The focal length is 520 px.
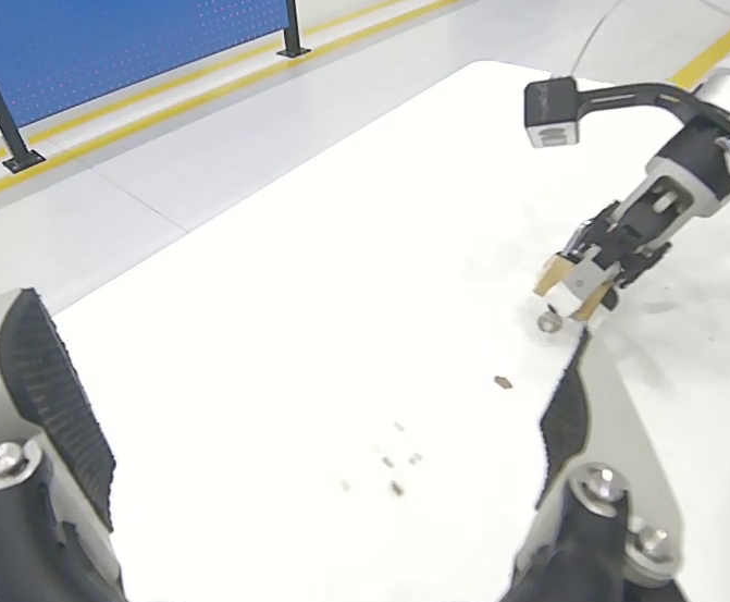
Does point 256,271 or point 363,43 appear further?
point 363,43

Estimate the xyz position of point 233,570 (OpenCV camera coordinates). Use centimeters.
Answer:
(-7.5, 15.6, 29.0)

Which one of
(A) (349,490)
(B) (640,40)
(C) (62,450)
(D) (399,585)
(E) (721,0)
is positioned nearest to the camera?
(C) (62,450)

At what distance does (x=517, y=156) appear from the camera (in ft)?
2.065

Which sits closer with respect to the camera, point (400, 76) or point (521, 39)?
point (400, 76)

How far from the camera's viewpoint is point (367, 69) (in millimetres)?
2484

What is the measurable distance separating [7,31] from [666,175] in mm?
2153

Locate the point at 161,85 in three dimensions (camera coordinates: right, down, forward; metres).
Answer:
(-0.896, -0.953, 2.233)

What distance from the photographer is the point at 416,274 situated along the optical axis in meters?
0.481

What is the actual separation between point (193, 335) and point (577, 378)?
14.55 inches

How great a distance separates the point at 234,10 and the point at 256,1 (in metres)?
0.127

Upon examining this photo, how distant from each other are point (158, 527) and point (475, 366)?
0.248 m

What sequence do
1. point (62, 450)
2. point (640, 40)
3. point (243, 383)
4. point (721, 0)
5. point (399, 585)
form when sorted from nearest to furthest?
point (62, 450) < point (399, 585) < point (243, 383) < point (640, 40) < point (721, 0)

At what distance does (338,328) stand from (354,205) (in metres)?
0.182

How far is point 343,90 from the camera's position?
232.1cm

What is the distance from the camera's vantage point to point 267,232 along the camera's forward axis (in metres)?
0.534

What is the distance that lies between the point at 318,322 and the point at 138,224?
140.3 cm

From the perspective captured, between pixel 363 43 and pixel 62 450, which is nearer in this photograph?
pixel 62 450

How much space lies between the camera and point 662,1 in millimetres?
3126

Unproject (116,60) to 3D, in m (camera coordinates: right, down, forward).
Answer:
(-0.997, -0.972, 2.017)

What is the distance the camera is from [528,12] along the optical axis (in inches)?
118.73

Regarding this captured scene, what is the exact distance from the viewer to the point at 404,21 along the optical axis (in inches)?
116.33

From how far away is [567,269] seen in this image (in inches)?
15.38
